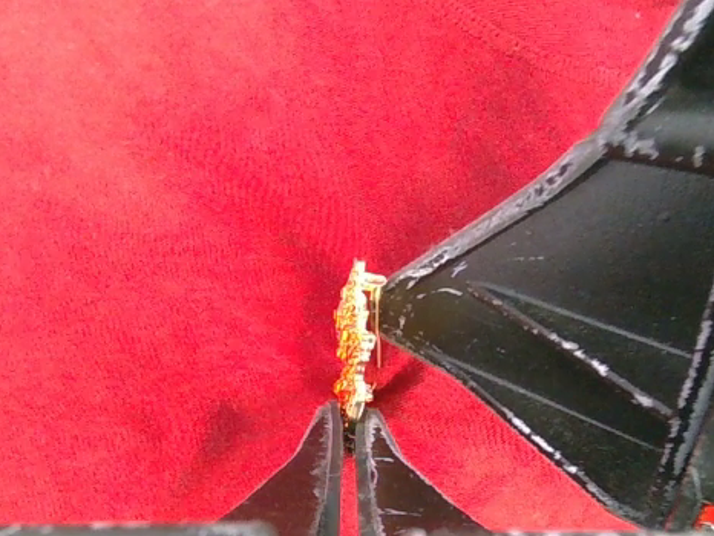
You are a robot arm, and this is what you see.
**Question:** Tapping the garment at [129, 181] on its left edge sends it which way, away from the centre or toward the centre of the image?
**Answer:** Toward the centre

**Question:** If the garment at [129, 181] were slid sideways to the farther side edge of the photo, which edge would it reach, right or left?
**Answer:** Right

